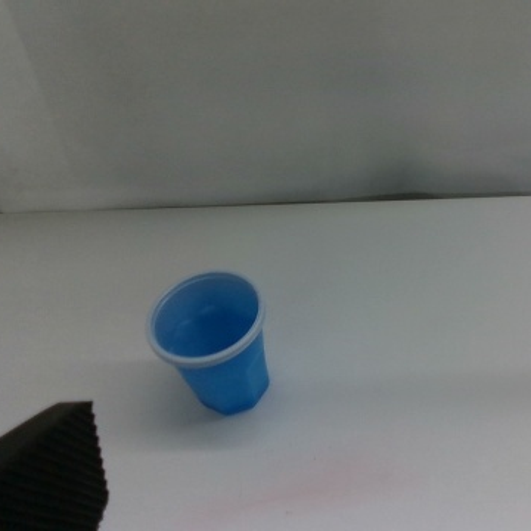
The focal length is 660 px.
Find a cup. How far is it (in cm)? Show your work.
Position in the image: (207, 316)
Opposite edges: (174, 287), (267, 387)
Size in pixels = √((267 - 174)² + (387 - 287)²) = 137 px
True size ≈ 9.3 cm
Depth = focal length · true size / size in pixels = 660 · 9.3 / 137 = 44.8 cm
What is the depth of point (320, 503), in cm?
40.4
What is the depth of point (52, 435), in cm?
10.2
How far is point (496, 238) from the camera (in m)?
0.55
